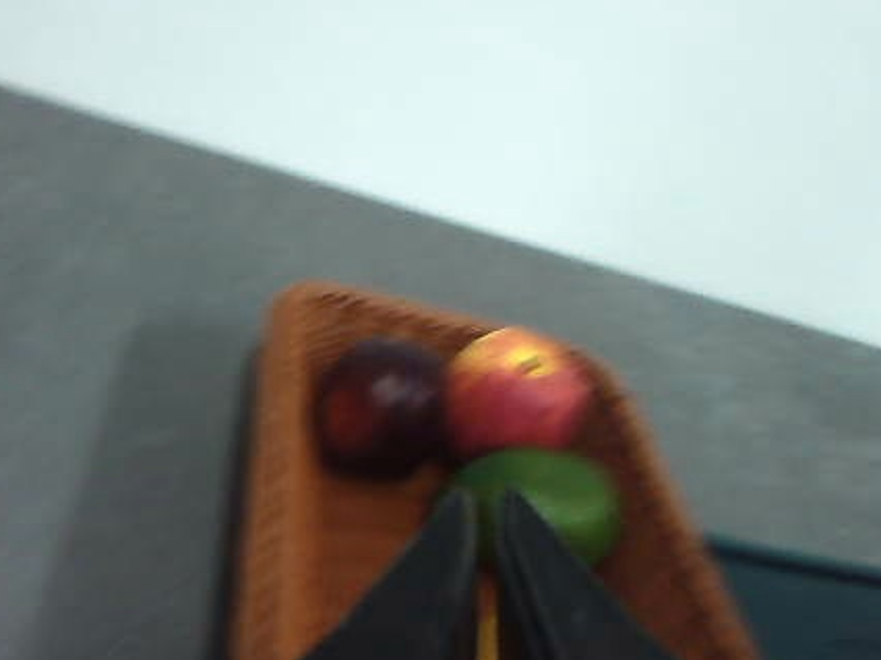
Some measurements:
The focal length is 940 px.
How far left or right of the fingertips is the green fruit? Reply in plain English. Looks like 1.4 inches right.
What's the approach distance from the fingertips to the green fruit? Reply in plain English. The green fruit: 9.8 inches.
